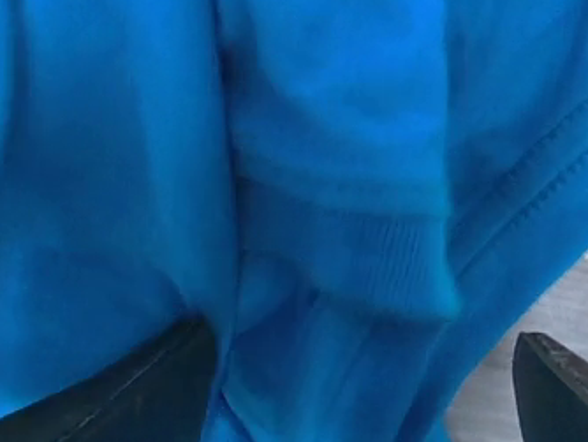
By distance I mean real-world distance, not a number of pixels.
line length pixel [240, 131] to pixel [66, 337] ... 5.2 centimeters
pixel [154, 208] to pixel [541, 393] dist ... 7.6 centimeters
pixel [539, 340] z-depth ... 12.8 centimeters
pixel [240, 131] depth ... 12.0 centimeters
viewer distance to pixel [453, 386] ... 13.7 centimeters
pixel [66, 337] camera depth ... 13.4 centimeters
pixel [541, 393] camera depth ... 11.9 centimeters
Euclidean distance pixel [539, 340] to pixel [271, 80] ... 7.0 centimeters
